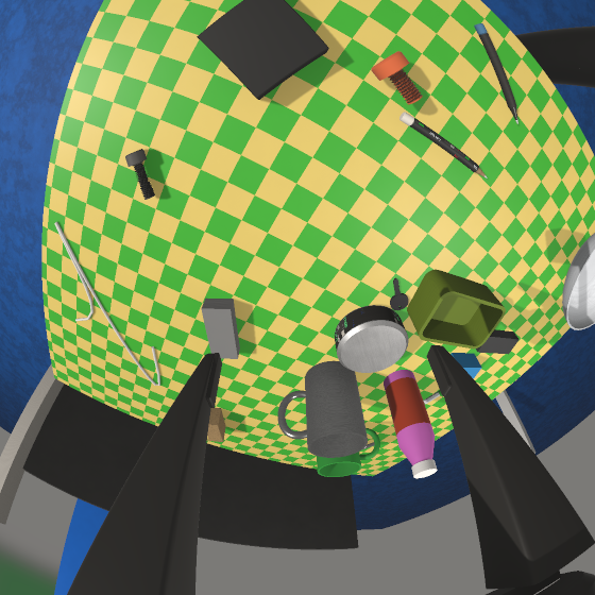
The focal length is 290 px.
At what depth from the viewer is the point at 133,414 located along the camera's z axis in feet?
1.56

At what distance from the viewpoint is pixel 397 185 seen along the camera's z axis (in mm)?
247

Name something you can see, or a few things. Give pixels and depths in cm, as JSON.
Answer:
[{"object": "block", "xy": [221, 327], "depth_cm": 31.8}, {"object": "key", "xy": [398, 298], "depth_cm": 31.8}, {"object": "box", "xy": [262, 44], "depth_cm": 15.9}, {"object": "tray", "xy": [454, 311], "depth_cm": 33.2}, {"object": "pen", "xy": [441, 142], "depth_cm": 21.3}, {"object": "bolt", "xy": [397, 75], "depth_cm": 17.2}]

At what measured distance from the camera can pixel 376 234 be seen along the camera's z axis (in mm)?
276

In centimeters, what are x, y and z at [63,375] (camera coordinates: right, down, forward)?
(-44.5, 14.8, 41.7)

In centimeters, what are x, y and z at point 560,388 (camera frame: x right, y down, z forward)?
(221.2, 76.4, 167.0)

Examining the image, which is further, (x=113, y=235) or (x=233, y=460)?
(x=233, y=460)

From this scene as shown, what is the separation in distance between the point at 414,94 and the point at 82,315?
18.13 inches

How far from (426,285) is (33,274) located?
1565mm

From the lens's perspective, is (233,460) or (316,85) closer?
(316,85)

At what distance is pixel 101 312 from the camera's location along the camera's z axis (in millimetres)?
329

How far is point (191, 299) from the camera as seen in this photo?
12.54 inches

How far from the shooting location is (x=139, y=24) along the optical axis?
148 millimetres

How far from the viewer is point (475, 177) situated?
238 mm

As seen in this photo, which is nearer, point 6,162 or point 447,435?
point 6,162

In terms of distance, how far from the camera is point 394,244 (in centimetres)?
28.3

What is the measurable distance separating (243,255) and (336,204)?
10.4 centimetres

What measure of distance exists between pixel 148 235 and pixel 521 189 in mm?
404
